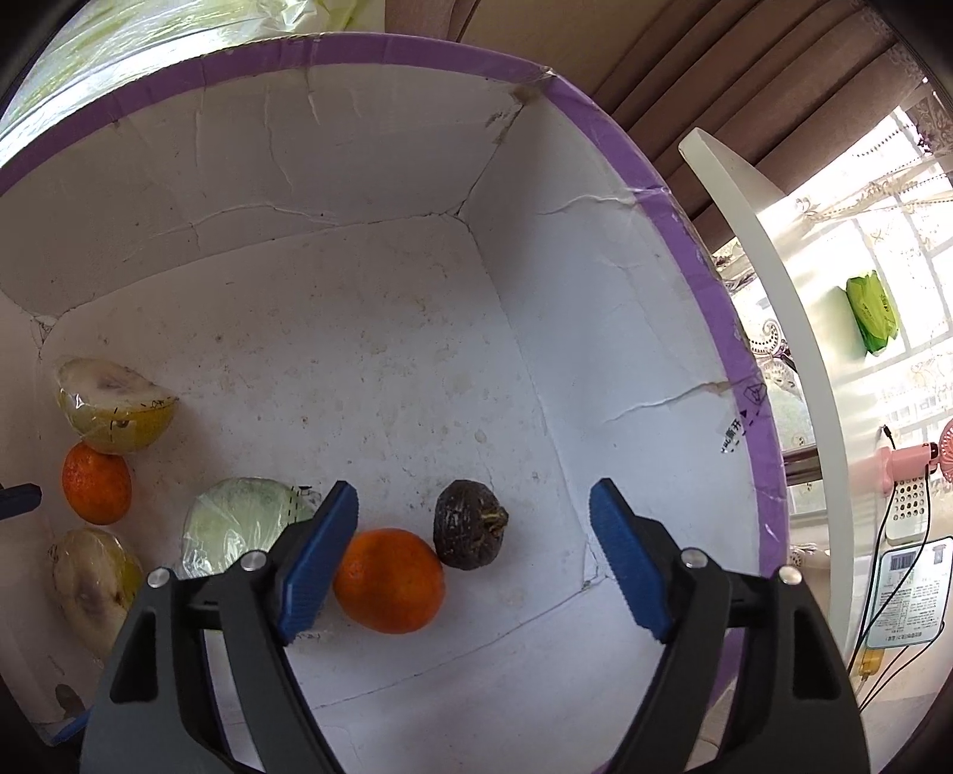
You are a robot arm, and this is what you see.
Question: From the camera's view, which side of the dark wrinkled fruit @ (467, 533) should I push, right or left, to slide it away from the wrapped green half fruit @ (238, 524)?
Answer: left

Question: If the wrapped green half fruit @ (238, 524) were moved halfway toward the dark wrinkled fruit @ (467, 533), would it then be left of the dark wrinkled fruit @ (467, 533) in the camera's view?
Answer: yes

